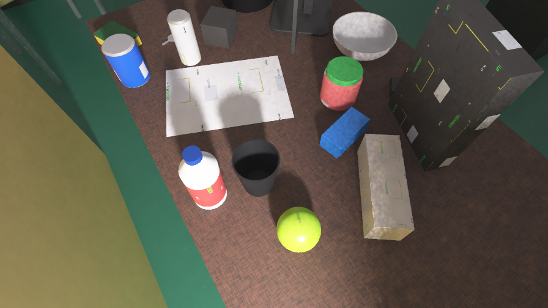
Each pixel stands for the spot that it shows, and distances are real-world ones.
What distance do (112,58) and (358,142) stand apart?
0.58 metres

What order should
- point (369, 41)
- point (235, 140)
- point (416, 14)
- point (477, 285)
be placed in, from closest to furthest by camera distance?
point (477, 285), point (235, 140), point (369, 41), point (416, 14)

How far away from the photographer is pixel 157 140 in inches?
27.78

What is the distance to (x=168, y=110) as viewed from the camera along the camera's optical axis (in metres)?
0.75

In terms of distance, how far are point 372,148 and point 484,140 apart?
296mm

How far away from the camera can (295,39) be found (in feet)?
2.25

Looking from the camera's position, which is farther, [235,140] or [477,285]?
[235,140]

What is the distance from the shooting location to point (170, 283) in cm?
111.4

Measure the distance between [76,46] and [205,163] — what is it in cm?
168.1

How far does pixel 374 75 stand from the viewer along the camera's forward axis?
80.1 cm

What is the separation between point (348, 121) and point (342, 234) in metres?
0.24

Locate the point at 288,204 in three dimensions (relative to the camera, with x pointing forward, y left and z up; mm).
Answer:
(627, -29, -101)

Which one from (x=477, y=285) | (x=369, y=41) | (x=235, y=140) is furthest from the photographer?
(x=369, y=41)

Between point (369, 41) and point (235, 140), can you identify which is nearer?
point (235, 140)

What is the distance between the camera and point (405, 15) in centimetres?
184.8

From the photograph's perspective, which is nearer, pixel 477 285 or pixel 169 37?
pixel 477 285

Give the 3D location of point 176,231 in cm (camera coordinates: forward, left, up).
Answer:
(120.8, 37.8, -30.0)

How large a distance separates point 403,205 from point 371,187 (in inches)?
2.38

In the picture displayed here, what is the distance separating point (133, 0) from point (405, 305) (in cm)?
215.7

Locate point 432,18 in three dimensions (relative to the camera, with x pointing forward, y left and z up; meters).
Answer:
(0.543, -0.275, 0.236)

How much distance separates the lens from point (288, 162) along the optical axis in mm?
675

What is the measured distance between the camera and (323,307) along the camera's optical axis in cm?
53.3

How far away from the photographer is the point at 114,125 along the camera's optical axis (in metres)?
1.46
